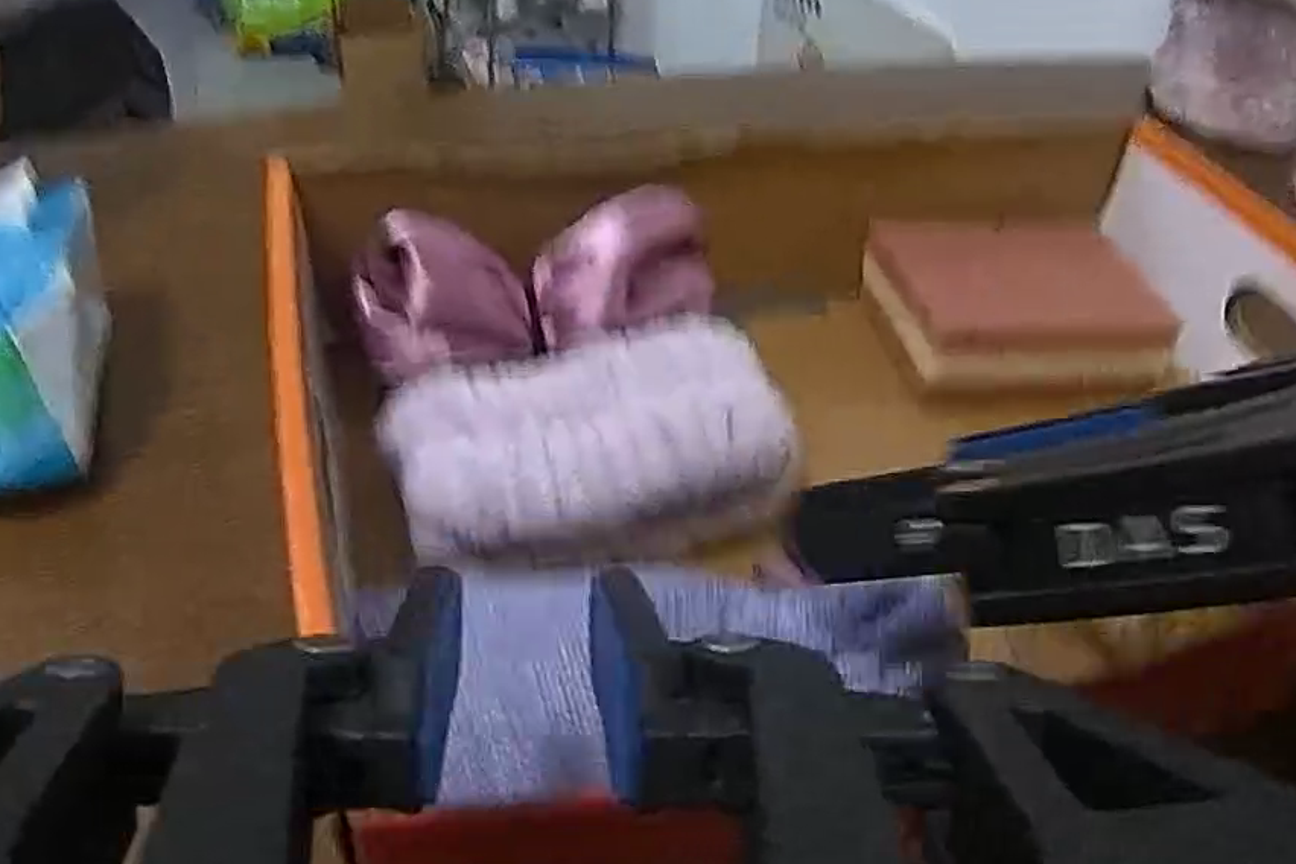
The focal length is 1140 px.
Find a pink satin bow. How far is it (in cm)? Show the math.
Location: (435, 297)
Endpoints: (355, 305), (700, 236)
Span in pixels = √((700 - 355)² + (305 - 236)²) = 352 px
True span ≈ 10.4 cm
Depth = focal length × true span / span in pixels = 1140 × 10.4 / 352 = 33.7 cm
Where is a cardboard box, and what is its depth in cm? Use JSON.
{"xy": [790, 201], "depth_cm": 37.7}
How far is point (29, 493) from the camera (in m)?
0.307
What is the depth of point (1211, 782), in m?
0.069
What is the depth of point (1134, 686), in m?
0.192
